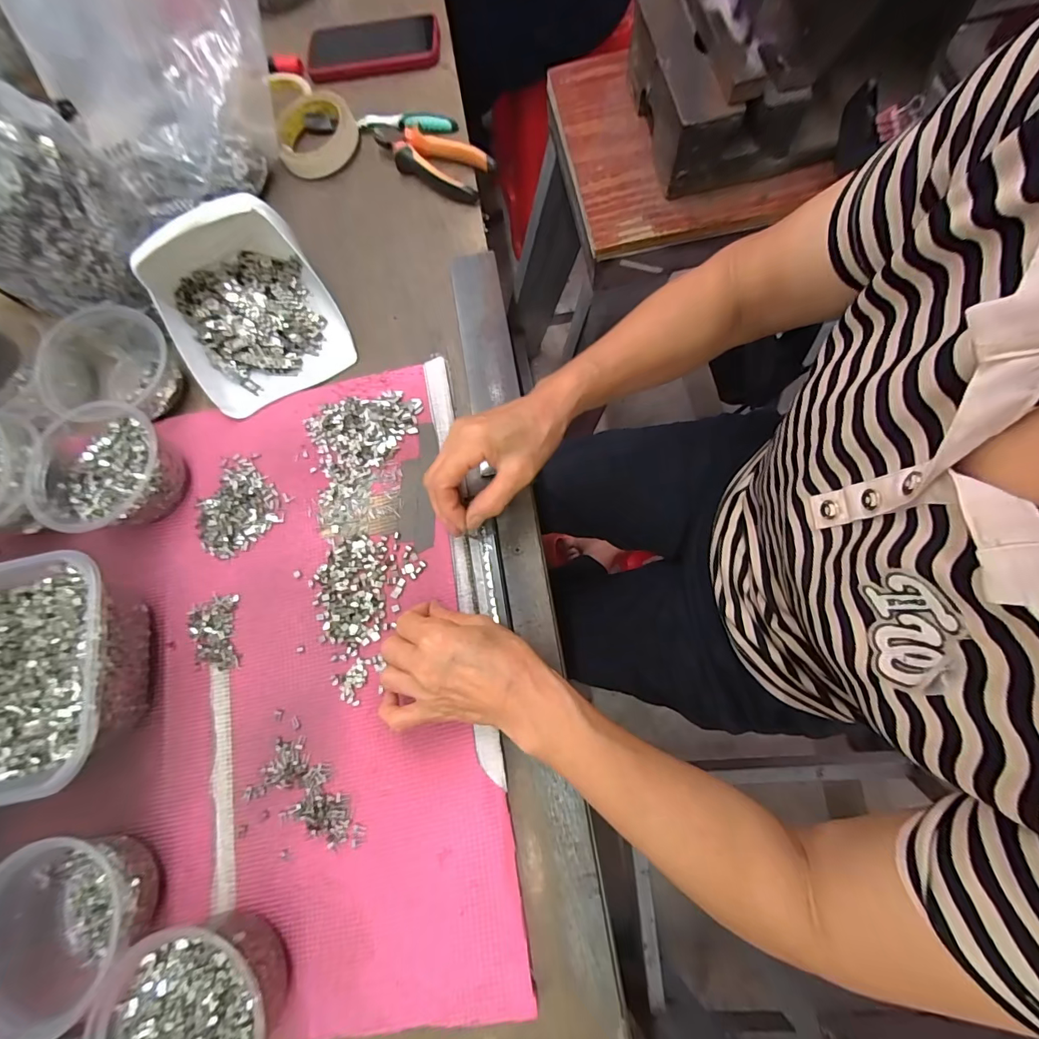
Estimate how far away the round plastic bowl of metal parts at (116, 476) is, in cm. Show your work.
Edges: (26, 475), (188, 475)
Physical span ≈ 14.8 cm
Span in pixels = 188 - 26 = 162 px
Focal length ≈ 440 px
Depth = focal length × physical span / span in pixels = 440 × 14.8 / 162 = 40.2 cm
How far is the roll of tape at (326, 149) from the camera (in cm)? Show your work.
Edges: (318, 90), (318, 181)
Physical span ≈ 10.8 cm
Span in pixels = 181 - 90 = 91 px
Depth = focal length × physical span / span in pixels = 440 × 10.8 / 91 = 52.2 cm
